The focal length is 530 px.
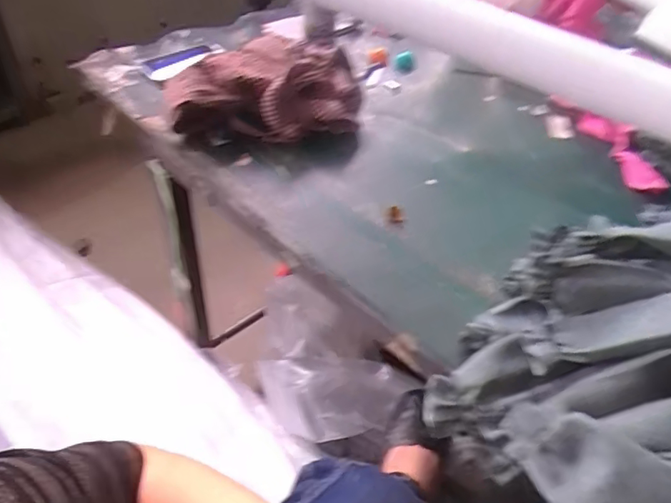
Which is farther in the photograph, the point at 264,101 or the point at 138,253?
the point at 138,253

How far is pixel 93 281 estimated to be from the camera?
1240mm

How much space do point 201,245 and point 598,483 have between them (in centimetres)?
150.0

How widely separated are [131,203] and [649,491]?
1753 mm

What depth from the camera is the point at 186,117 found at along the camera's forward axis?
0.745 metres

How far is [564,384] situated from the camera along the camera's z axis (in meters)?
0.452

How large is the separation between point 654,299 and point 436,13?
307 mm

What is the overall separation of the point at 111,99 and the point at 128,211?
3.473 ft

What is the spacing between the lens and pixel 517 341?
48.7cm

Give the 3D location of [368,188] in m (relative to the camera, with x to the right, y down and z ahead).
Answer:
(0.044, -0.085, 0.710)

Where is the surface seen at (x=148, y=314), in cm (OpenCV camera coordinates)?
(-41.2, 13.9, 116.2)

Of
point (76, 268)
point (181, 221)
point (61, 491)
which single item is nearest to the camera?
point (61, 491)

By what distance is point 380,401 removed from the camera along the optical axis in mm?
817

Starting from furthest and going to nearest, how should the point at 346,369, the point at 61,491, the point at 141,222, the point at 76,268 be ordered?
the point at 141,222
the point at 76,268
the point at 346,369
the point at 61,491

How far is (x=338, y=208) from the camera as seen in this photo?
67.1 centimetres

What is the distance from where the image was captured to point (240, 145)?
75.9 centimetres

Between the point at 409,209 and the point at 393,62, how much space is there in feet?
1.358

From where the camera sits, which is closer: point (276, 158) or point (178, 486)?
point (178, 486)

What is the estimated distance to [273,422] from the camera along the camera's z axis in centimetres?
92.2

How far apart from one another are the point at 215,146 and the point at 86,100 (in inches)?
58.24

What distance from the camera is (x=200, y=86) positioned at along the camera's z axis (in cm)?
73.7

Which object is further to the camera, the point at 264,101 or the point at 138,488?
the point at 264,101

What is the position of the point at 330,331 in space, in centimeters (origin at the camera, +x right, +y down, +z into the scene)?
(-0.9, 13.5, 89.5)
